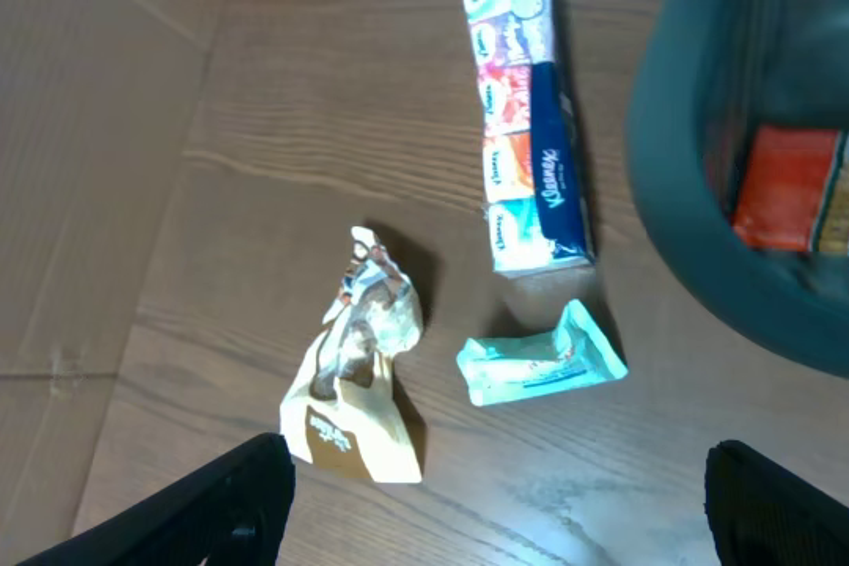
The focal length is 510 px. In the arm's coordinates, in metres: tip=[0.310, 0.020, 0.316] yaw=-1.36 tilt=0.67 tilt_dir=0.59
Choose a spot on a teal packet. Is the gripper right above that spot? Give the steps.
Teal packet: at (514, 368)
Spot straight below the gripper: (610, 388)
Offset right in the image ≈ -0.066 m
Offset up in the image ≈ 0.014 m
Image right, in the arm's axes = (cos(yaw), sin(yaw)) = (cos(-1.36), sin(-1.36)) = (0.209, -0.978)
Image up, in the arm's axes = (-sin(yaw), cos(yaw)) = (0.978, 0.209)
Move = offset right × image right + offset up × image up = -0.066 × (0.209, -0.978) + 0.014 × (0.978, 0.209) = (0.000, 0.067) m
New position = tip + move = (0.310, 0.020) + (0.000, 0.067) = (0.310, 0.087) m
Length of the move = √(0.000² + 0.067²) = 0.067 m
Lined up (within 0.02 m)? 0.067 ≥ 0.02, so no
